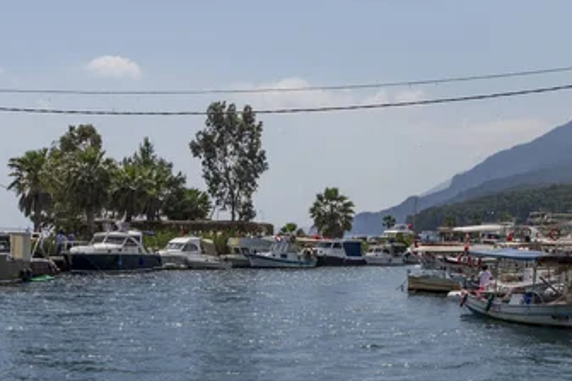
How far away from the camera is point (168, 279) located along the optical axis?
68.5 m

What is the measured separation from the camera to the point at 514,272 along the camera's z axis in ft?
182

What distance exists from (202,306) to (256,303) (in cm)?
439

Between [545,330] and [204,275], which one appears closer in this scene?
[545,330]

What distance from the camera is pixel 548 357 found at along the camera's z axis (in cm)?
2955

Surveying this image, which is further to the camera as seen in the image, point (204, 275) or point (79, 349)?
point (204, 275)

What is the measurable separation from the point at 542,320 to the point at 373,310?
1077 centimetres

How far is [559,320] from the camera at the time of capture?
36.9m

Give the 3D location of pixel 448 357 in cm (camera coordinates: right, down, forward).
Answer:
(525, 543, 2943)

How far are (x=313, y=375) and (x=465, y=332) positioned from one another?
1312cm

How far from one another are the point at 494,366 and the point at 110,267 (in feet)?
162

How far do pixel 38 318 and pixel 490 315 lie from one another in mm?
20082

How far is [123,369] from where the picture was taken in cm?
2514

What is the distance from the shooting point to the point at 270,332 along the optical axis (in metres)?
35.4

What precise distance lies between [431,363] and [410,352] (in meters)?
2.26

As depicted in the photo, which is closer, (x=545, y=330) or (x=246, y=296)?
(x=545, y=330)

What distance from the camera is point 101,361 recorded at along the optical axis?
26.6m

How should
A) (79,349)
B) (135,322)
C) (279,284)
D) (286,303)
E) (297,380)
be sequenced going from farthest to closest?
(279,284) → (286,303) → (135,322) → (79,349) → (297,380)

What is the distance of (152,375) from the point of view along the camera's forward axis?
2448 cm

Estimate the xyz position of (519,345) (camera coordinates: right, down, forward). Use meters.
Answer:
(8.35, 5.57, 32.63)

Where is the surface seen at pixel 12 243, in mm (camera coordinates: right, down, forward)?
(-19085, 3691, 62241)

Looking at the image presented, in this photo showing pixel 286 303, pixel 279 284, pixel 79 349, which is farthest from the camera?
pixel 279 284

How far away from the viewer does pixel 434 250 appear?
67.6 metres
